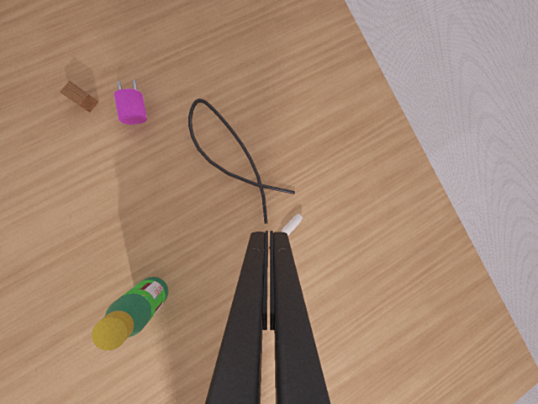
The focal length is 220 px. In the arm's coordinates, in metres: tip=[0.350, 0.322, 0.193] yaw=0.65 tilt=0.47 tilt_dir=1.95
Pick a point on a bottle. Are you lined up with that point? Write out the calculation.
Bottle: pixel (129, 313)
Going straight down, the gripper lands at: (248, 216)
Offset right in the image: about -0.119 m
Offset up in the image: about -0.093 m
Image right, in the arm's axes = (cos(yaw), sin(yaw)) = (cos(0.65), sin(0.65)) = (0.796, 0.605)
Image up, in the arm's axes = (-sin(yaw), cos(yaw)) = (-0.605, 0.796)
Move = offset right * image right + offset up * image up = -0.119 * (0.796, 0.605) + (-0.093) * (-0.605, 0.796) = (-0.038, -0.146) m
New position = tip + move = (0.350, 0.322) + (-0.038, -0.146) = (0.312, 0.176) m
Length of the move = sqrt((-0.038)^2 + (-0.146)^2) = 0.151 m
Lined up (within 0.02 m)? 0.151 >= 0.02, so no
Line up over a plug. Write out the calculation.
Plug: pixel (292, 224)
Going straight down, the gripper lands at: (248, 216)
Offset right in the image: about 0.063 m
Offset up in the image: about -0.010 m
Image right, in the arm's axes = (cos(yaw), sin(yaw)) = (cos(0.65), sin(0.65)) = (0.796, 0.605)
Image up, in the arm's axes = (-sin(yaw), cos(yaw)) = (-0.605, 0.796)
Move = offset right * image right + offset up * image up = 0.063 * (0.796, 0.605) + (-0.010) * (-0.605, 0.796) = (0.056, 0.030) m
New position = tip + move = (0.350, 0.322) + (0.056, 0.030) = (0.406, 0.352) m
Length of the move = sqrt(0.056^2 + 0.030^2) = 0.064 m
Lined up already (within 0.02 m)? 0.064 >= 0.02, so no
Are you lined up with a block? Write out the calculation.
Block: pixel (79, 96)
Going straight down, the gripper lands at: (248, 216)
Offset right in the image: about -0.212 m
Offset up in the image: about 0.150 m
Image right, in the arm's axes = (cos(yaw), sin(yaw)) = (cos(0.65), sin(0.65)) = (0.796, 0.605)
Image up, in the arm's axes = (-sin(yaw), cos(yaw)) = (-0.605, 0.796)
Move = offset right * image right + offset up * image up = -0.212 * (0.796, 0.605) + 0.150 * (-0.605, 0.796) = (-0.260, -0.009) m
New position = tip + move = (0.350, 0.322) + (-0.260, -0.009) = (0.090, 0.313) m
Length of the move = sqrt((-0.260)^2 + (-0.009)^2) = 0.260 m
Lined up (within 0.02 m)? 0.260 >= 0.02, so no
